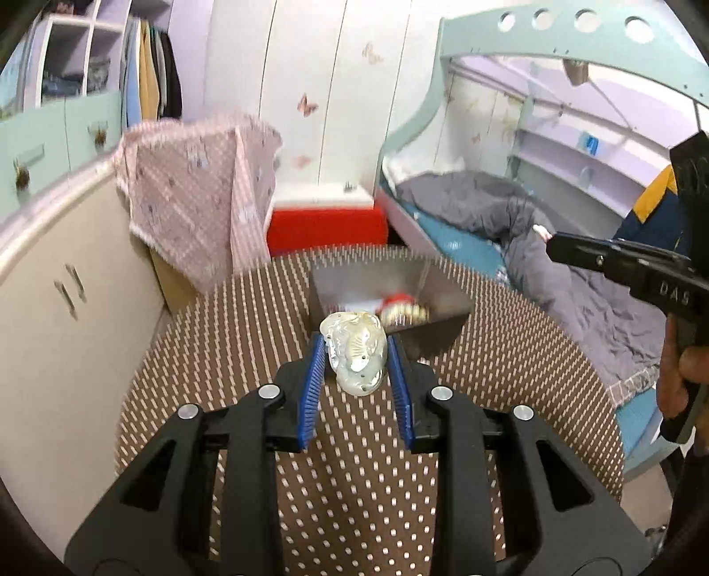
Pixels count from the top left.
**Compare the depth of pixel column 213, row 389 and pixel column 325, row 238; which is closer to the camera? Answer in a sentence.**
It's pixel column 213, row 389.

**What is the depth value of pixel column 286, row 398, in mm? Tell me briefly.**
75 millimetres from the camera.

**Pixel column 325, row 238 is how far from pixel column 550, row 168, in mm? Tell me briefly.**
Roughly 1650 millimetres.

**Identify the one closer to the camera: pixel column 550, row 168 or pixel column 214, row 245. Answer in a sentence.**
The closer one is pixel column 214, row 245.

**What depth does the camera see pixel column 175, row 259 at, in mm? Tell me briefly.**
894 millimetres, roughly.

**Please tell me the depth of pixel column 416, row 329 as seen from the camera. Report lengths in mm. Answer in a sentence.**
That's 227 millimetres.

